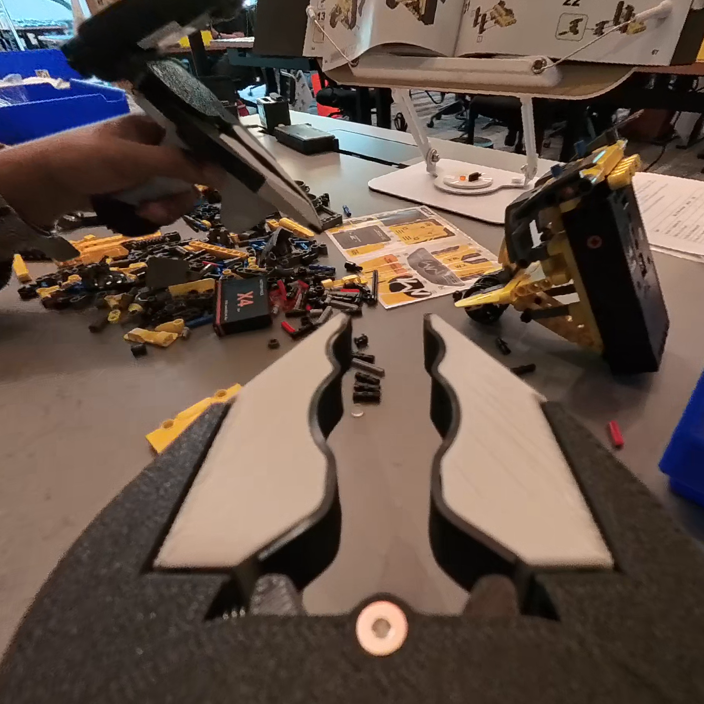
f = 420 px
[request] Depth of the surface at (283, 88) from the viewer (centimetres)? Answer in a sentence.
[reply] The camera is separated from the surface at (283, 88) by 86.6 cm.
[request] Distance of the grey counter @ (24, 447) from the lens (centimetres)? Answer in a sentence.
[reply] In camera coordinates, the grey counter @ (24, 447) has a depth of 24.9 cm.
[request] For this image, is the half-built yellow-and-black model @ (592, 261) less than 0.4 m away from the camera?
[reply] yes
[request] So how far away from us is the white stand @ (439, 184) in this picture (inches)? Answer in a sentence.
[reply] Measured from the camera, the white stand @ (439, 184) is 20.8 in away.
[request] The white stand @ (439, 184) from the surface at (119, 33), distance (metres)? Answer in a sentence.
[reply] From the white stand @ (439, 184) to the surface at (119, 33) it is 0.353 m.
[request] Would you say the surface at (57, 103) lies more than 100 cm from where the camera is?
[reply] no
